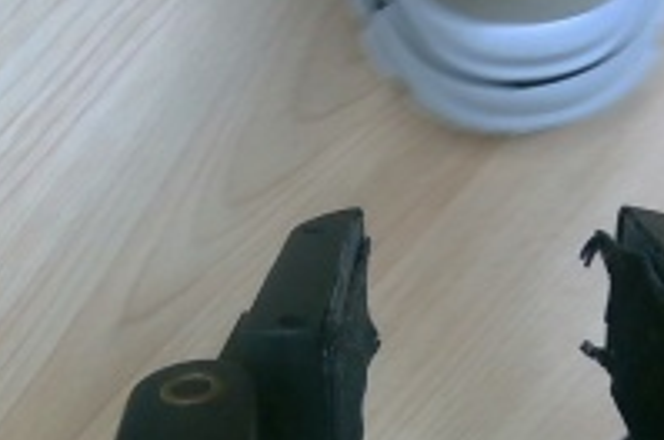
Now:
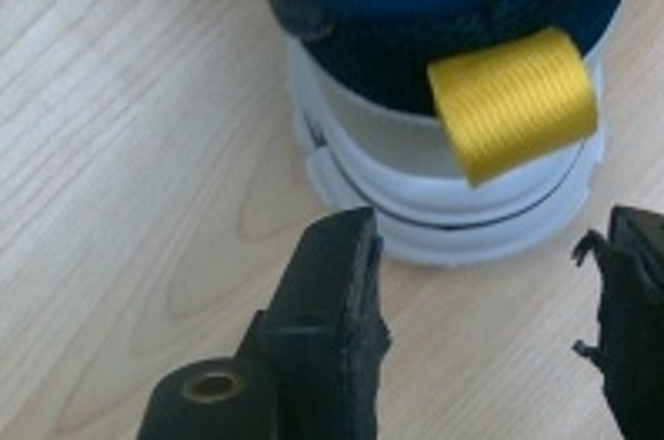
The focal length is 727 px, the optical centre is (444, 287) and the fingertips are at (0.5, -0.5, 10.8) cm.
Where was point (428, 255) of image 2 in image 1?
[493, 120]
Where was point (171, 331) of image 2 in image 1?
[232, 216]
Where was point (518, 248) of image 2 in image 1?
[588, 110]
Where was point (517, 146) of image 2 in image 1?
out of view
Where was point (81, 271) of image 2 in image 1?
[140, 158]
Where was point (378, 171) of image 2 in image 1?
[444, 26]
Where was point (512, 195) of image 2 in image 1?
[587, 42]
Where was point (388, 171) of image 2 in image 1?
[455, 23]
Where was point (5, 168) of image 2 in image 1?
[58, 54]
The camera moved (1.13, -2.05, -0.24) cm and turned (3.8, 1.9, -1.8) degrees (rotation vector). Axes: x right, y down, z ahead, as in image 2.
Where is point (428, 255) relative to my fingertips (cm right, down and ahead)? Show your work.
Match in image 1: (493, 120)
Lens distortion: small
With the camera's turn undone = (493, 120) rotated by (-3.8, -1.9, 1.8) degrees = (473, 172)
Disparity in y = 172 - 255 = -83 px
Pixels from centre = 172 - 287 = -115 px
Depth = (focal length * move down - pixels from centre * move ahead) / disparity = (727 * (-2.05) - (-115) * (-0.24)) / (-83) = (-1490.35 - 27.6) / (-83) = -1517.95 / (-83) = 18.3 cm
Right of the camera = (x - centre x) * depth / focal length = (428 - 444) * 18.3 / 727 = -0.4 cm
Down from the camera = (y - centre y) * depth / focal length = (255 - 287) * 18.3 / 727 = -0.8 cm
Offset = (right, down, depth) - fingertips = (-0.4, -0.8, 18.3) - (0.5, -0.5, 10.8) = (-0.9, -0.3, 7.5) cm
Between the fingers? no
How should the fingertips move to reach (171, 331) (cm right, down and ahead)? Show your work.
Match in image 1: (232, 216)
Lens distortion: small
With the camera's turn undone = (232, 216) rotated by (-3.8, -1.9, 1.8) degrees = (208, 257)
Disparity in y = 257 - 331 = -74 px
Pixels from centre = 257 - 287 = -30 px
Depth = (focal length * move down - pixels from centre * move ahead) / disparity = (727 * (-2.05) - (-30) * (-0.24)) / (-74) = (-1490.35 - 7.2) / (-74) = -1497.55 / (-74) = 20.2 cm
Right of the camera = (x - centre x) * depth / focal length = (171 - 444) * 20.2 / 727 = -7.6 cm
Down from the camera = (y - centre y) * depth / focal length = (331 - 287) * 20.2 / 727 = 1.2 cm
Offset = (right, down, depth) - fingertips = (-7.6, 1.2, 20.2) - (0.5, -0.5, 10.8) = (-8.1, 1.7, 9.4) cm
Between the fingers? no
